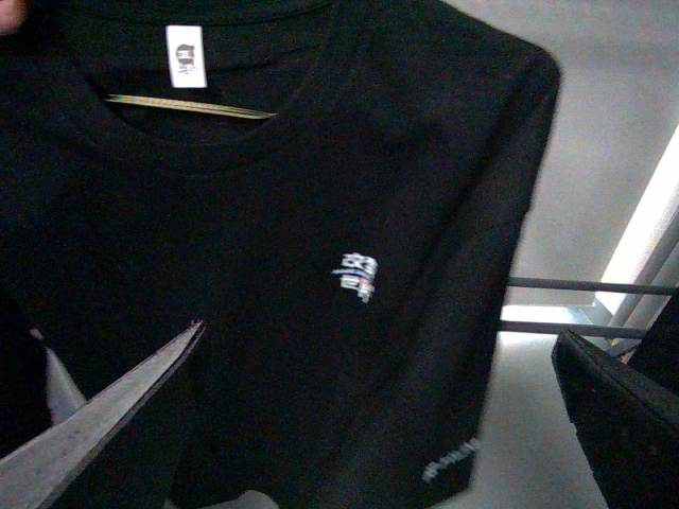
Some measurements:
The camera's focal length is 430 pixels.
- Do you have the thin bronze-toned bar in sight? (yes/no)
- Yes.
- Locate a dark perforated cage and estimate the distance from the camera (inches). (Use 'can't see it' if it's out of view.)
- can't see it
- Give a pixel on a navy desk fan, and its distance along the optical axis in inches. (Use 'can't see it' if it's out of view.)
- can't see it
- Vertically, in the tool's frame, how far is it from the tool tip's line to the white neck label located at (186,55)? (Use 'can't see it' if it's out of view.)
- Up by 2.0 inches.
